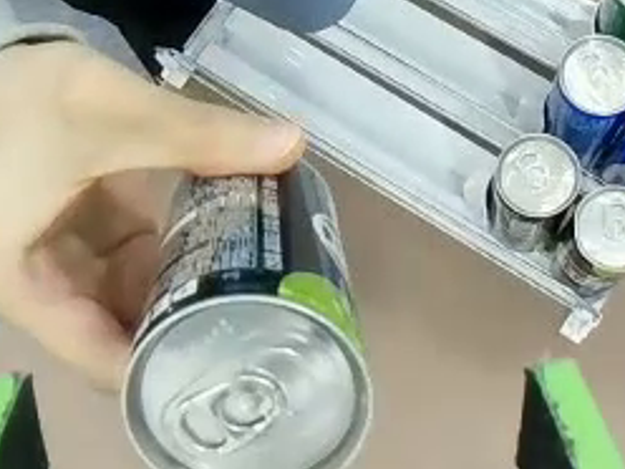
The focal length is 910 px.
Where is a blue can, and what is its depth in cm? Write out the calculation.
Pixel: (596, 89)
Edge pixels: (558, 75), (622, 115)
Span in pixels = √((622 - 558)² + (115 - 75)²) = 75 px
Real span ≈ 4.6 cm
Depth = focal length × real span / span in pixels = 910 × 4.6 / 75 = 55.8 cm
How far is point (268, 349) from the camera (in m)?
0.197
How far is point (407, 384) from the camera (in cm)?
61.7
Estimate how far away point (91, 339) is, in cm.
27.1
